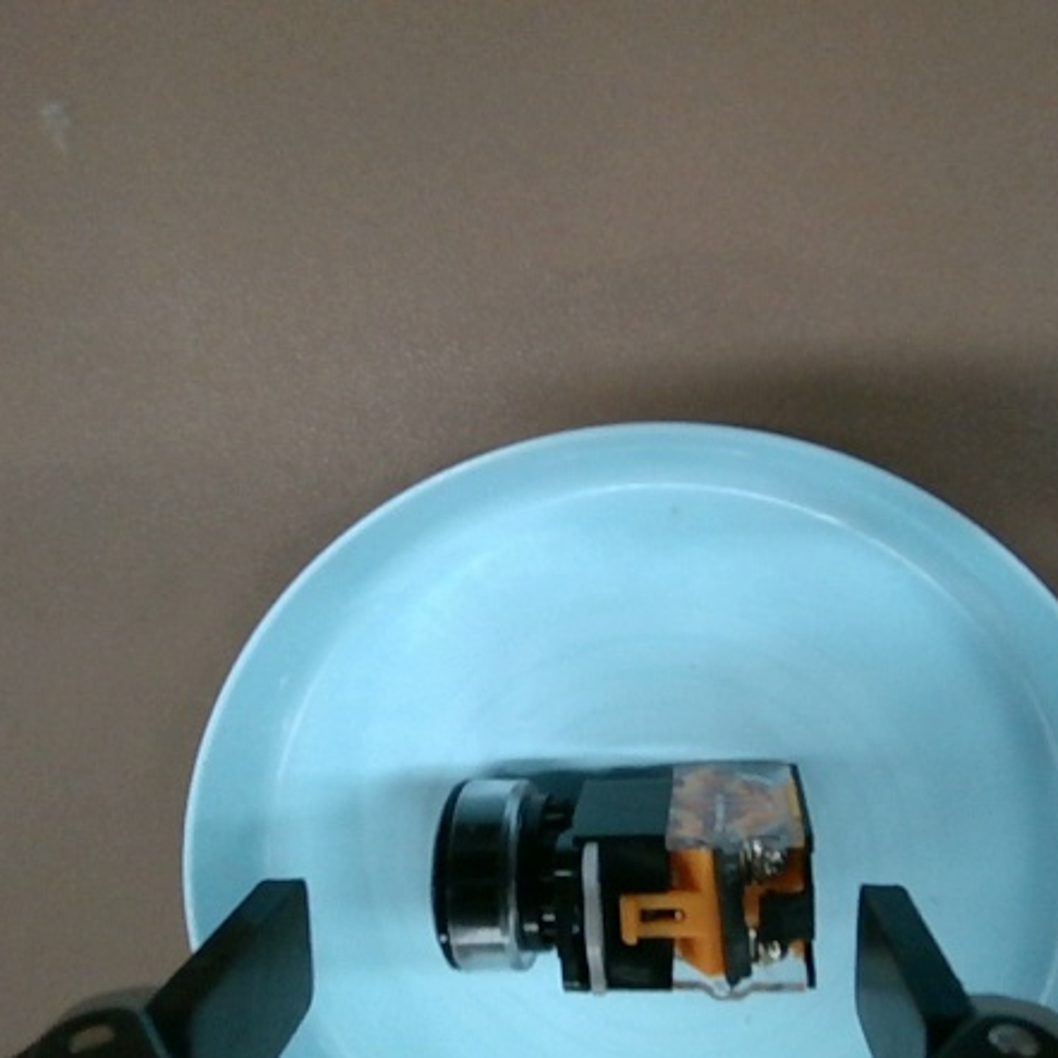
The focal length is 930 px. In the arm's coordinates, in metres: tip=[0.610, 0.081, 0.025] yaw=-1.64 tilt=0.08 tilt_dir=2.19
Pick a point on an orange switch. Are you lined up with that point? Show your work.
Orange switch: at (633, 877)
Where the gripper would land: (583, 935)
Gap right in the picture ≈ 0.009 m
Gap up in the picture ≈ 0.014 m
Picture right, in the arm's axes = (cos(yaw), sin(yaw)) = (cos(-1.64), sin(-1.64)) = (-0.069, -0.998)
Picture up, in the arm's axes = (-sin(yaw), cos(yaw)) = (0.998, -0.069)
Move = gap right × picture right + gap up × picture up = 0.009 × (-0.069, -0.998) + 0.014 × (0.998, -0.069) = (0.013, -0.010) m
Goal = tip + move = (0.610, 0.081) + (0.013, -0.010) = (0.623, 0.071) m
Distance to move = √(0.013² + (-0.010)²) = 0.016 m
Lined up (within 0.02 m)? 0.016 < 0.02, so yes
